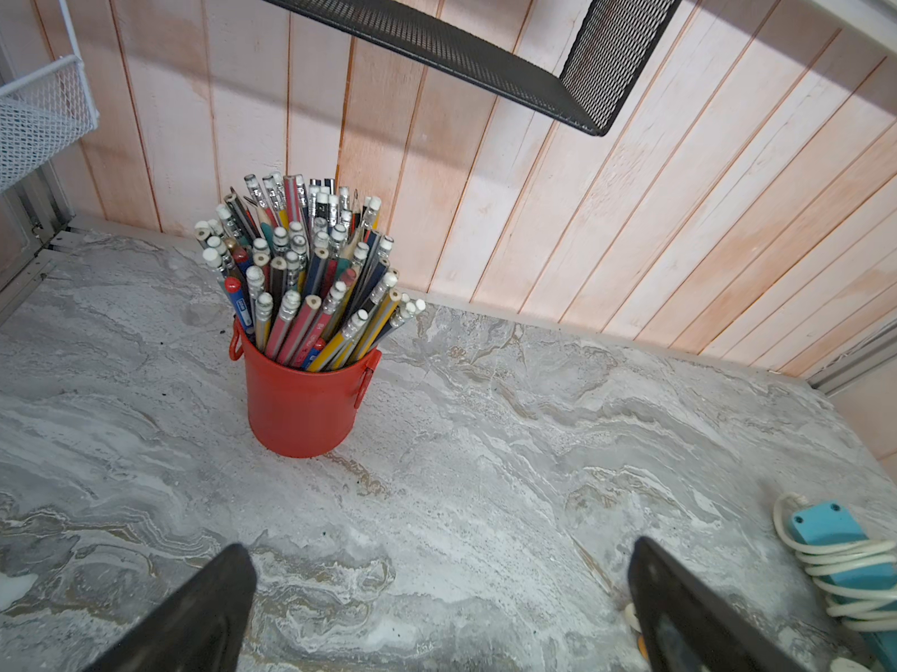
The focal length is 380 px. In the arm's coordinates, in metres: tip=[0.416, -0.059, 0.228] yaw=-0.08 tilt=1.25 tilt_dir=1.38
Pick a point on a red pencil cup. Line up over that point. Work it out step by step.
Red pencil cup: at (299, 407)
Where the gripper would land: (343, 661)
Gap right in the image ≈ -0.060 m
Gap up in the image ≈ 0.119 m
Image right, in the arm's axes = (cos(yaw), sin(yaw)) = (cos(-0.08), sin(-0.08)) = (0.997, -0.080)
Image up, in the arm's axes = (-sin(yaw), cos(yaw)) = (0.080, 0.997)
Move = gap right × image right + gap up × image up = -0.060 × (0.997, -0.080) + 0.119 × (0.080, 0.997) = (-0.050, 0.123) m
Goal = tip + move = (0.416, -0.059) + (-0.050, 0.123) = (0.366, 0.064) m
Length of the move = √((-0.050)² + 0.123²) = 0.133 m
Lined up before the move (within 0.02 m)? 0.133 ≥ 0.02, so no
